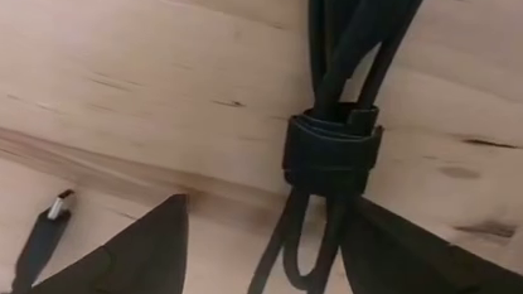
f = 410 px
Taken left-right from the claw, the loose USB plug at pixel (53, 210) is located 0.057 m left.
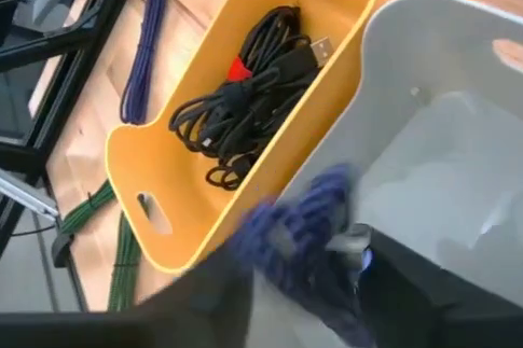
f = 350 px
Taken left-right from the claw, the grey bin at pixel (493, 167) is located 0.098 m right.
